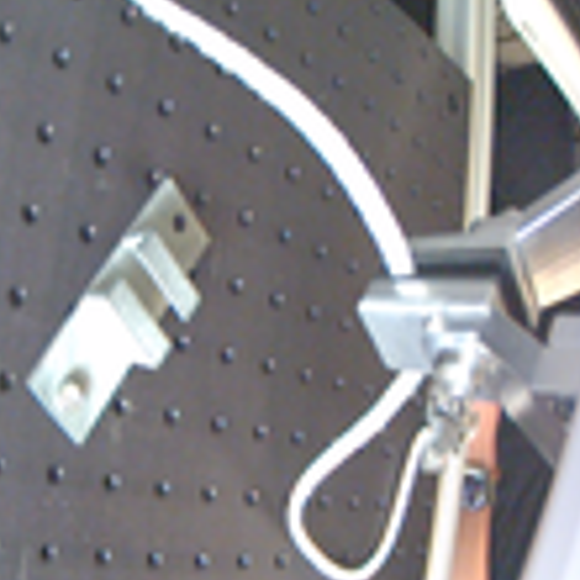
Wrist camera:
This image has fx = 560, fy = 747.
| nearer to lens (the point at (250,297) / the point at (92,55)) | the point at (92,55) |
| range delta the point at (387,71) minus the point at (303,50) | 4.4 cm |
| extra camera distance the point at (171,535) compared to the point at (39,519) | 3.8 cm |
